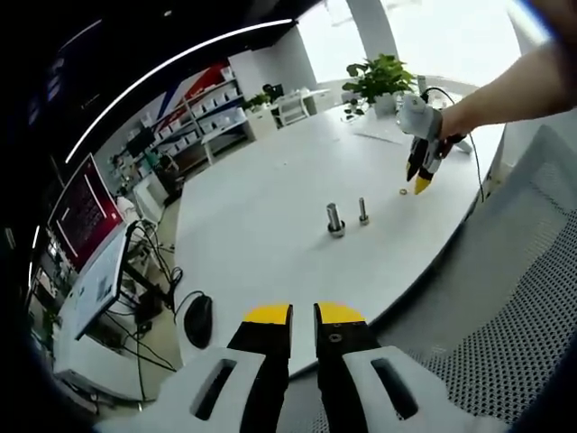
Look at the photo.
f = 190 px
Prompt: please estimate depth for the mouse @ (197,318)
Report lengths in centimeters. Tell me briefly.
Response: The mouse @ (197,318) is at a depth of 28.9 cm.

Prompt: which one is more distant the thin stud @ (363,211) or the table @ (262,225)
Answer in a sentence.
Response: Between the thin stud @ (363,211) and the table @ (262,225), the more distant from the lens is the table.

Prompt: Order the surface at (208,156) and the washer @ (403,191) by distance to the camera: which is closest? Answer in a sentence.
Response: Comparing how far the surface at (208,156) and the washer @ (403,191) are from the camera, the nearer is the washer @ (403,191).

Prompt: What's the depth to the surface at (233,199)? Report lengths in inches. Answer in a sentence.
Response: The estimated depth of the surface at (233,199) from the camera is 24.9 in.

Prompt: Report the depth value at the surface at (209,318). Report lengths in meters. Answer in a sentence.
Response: The surface at (209,318) appears at a camera distance of 0.303 m.

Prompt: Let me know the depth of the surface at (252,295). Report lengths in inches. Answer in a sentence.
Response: Along the camera's viewing axis, the surface at (252,295) is 13.0 in out.

